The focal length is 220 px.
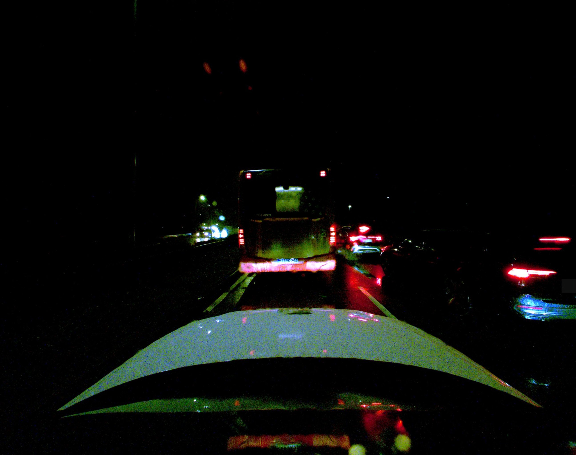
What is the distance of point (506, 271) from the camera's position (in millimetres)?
2957

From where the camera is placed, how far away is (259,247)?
5476 millimetres

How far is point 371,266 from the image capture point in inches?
322

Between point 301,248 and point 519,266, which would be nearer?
point 519,266

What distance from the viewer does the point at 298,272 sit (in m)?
5.42

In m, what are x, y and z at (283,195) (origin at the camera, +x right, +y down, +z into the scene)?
(-0.22, -0.78, 5.49)

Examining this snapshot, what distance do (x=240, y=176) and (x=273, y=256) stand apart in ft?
7.20

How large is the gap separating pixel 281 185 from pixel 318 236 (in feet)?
5.14

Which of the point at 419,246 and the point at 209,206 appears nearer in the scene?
the point at 419,246

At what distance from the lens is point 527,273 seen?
2851mm

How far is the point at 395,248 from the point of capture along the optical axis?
5.94 metres

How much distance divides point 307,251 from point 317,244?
290 millimetres

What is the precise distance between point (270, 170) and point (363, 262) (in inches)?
225

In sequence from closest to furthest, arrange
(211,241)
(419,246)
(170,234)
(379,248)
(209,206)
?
(419,246)
(379,248)
(211,241)
(170,234)
(209,206)

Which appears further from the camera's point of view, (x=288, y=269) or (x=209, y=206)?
(x=209, y=206)

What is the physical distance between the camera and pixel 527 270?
2849 millimetres

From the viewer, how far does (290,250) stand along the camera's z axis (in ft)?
17.9

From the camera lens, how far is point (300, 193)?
18.0 feet

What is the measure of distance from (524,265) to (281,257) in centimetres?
428

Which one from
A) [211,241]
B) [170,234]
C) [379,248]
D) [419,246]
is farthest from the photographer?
[170,234]

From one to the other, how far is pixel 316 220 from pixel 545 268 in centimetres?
383

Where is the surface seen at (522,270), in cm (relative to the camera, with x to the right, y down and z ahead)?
(304, 58, 284)

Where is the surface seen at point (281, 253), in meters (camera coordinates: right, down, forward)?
(-0.27, 0.68, 5.46)
